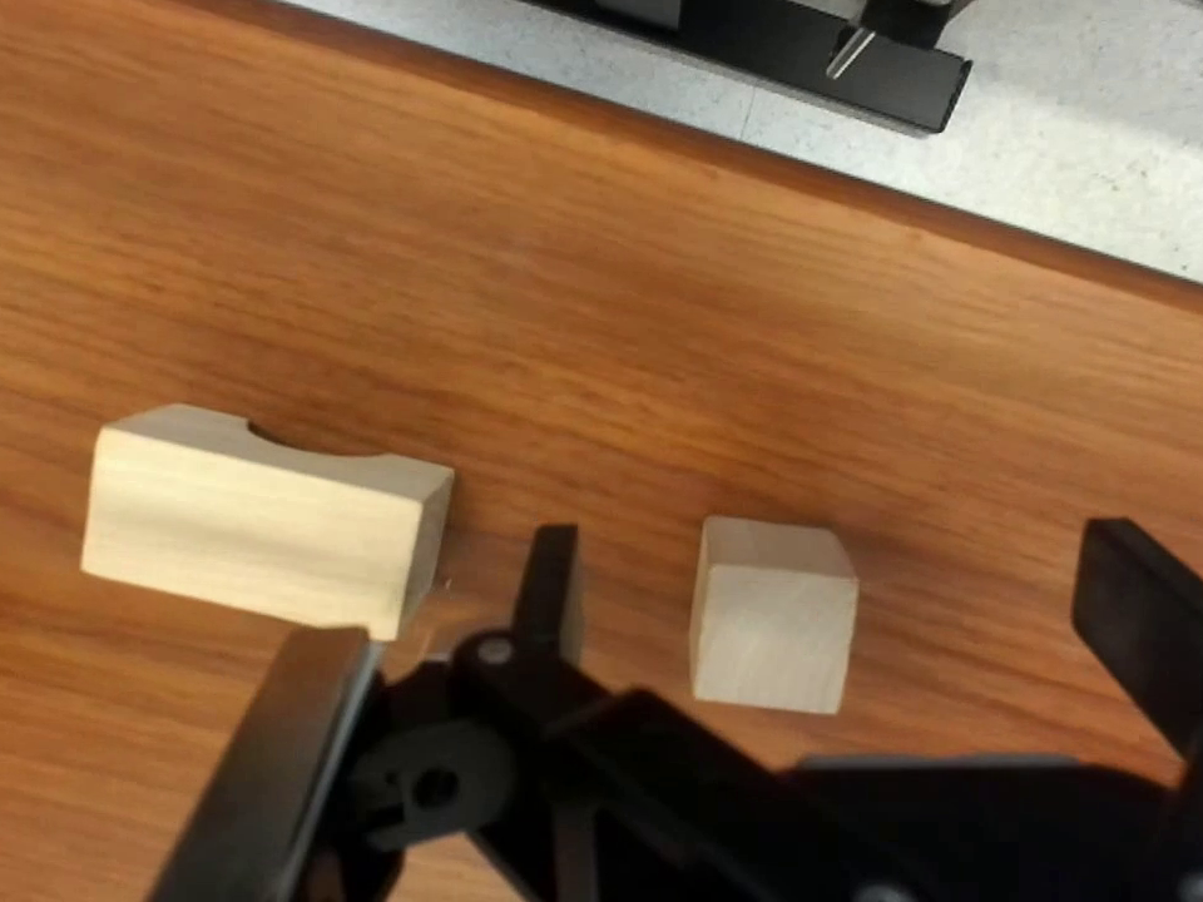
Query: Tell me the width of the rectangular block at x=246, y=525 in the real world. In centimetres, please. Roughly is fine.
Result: 3 centimeters
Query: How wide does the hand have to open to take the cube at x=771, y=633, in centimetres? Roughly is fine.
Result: 3 centimeters
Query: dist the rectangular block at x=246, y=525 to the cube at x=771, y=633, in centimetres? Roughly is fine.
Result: 11 centimeters
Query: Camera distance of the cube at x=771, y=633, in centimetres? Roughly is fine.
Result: 18 centimeters
